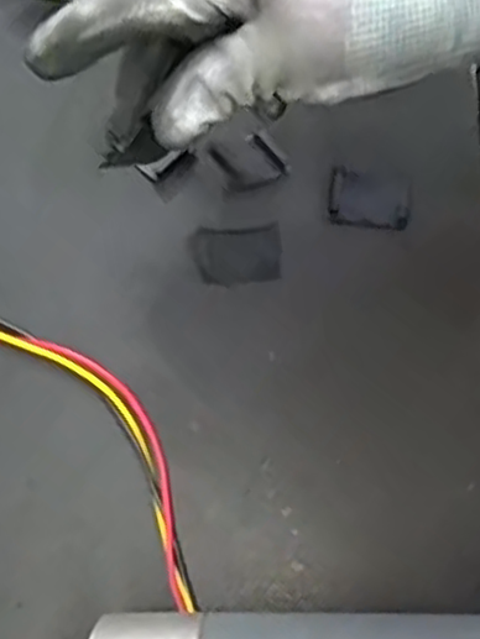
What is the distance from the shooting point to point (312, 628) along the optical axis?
28.1 centimetres

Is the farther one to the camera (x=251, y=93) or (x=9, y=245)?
(x=9, y=245)

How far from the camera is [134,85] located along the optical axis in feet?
1.114

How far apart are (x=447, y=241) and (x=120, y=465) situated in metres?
0.179

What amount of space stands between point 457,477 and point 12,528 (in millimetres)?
191

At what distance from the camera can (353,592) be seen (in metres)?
0.327

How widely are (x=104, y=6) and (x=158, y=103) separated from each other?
3.8 cm

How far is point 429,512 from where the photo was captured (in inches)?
13.17

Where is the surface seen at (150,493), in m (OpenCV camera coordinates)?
(-0.038, 0.075, 0.349)

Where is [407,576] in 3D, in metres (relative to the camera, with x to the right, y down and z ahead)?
(0.069, 0.107, 0.325)

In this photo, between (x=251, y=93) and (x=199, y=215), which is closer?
(x=251, y=93)

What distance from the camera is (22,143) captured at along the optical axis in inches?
16.20

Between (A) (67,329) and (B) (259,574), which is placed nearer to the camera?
(B) (259,574)

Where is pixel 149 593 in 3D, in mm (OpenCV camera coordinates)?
(-37, 112, 328)

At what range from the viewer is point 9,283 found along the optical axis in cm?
38.6

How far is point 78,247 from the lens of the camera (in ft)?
1.281

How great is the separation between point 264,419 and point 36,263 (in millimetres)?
126

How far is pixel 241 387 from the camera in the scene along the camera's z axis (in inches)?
14.18

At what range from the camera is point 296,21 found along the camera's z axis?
284 millimetres

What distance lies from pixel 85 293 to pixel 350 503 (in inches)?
5.95

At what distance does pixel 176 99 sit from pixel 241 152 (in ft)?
0.269
